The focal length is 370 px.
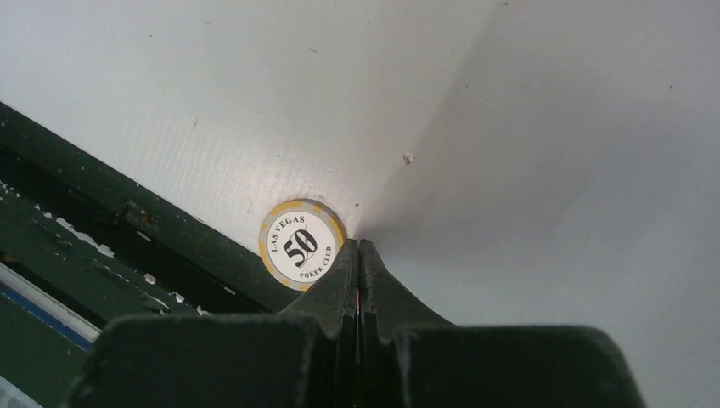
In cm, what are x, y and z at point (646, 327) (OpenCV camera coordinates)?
(10.3, 4.5, 13.2)

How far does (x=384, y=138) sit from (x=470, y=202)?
41mm

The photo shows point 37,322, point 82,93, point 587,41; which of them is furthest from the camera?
point 37,322

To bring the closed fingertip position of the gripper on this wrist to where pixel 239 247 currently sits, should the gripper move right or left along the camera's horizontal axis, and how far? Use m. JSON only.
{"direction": "left", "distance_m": 0.061}

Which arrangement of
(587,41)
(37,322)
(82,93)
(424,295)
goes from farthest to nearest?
(37,322)
(82,93)
(424,295)
(587,41)

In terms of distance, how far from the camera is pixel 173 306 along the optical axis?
7.19 inches

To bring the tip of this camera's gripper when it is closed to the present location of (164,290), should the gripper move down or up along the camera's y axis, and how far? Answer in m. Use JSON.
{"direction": "down", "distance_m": 0.026}

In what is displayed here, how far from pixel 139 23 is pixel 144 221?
0.327ft

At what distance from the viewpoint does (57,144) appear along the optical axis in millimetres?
199

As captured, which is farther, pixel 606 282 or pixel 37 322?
pixel 37 322

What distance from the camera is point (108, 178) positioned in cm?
20.0

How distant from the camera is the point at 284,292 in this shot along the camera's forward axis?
18.0cm

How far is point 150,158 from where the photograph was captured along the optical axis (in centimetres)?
17.2

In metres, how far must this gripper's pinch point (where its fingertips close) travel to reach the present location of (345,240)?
0.008

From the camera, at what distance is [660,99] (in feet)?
0.39

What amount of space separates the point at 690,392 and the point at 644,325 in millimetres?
29

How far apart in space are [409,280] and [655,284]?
87mm

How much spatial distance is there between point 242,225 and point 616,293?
0.15m

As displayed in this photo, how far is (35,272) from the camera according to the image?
20.4cm

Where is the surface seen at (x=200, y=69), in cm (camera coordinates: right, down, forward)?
(-7.0, -5.8, 15.7)

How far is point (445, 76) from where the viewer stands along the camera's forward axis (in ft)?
0.44

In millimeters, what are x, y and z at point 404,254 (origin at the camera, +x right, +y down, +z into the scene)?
(17, 21, 150)

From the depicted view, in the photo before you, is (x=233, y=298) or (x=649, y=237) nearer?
(x=649, y=237)

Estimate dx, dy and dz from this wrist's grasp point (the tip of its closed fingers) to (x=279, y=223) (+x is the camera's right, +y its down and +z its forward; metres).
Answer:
(-0.035, -0.008, 0.012)

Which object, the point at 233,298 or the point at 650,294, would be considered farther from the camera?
the point at 233,298

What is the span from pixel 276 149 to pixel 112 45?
93mm

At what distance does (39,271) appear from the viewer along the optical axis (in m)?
0.20
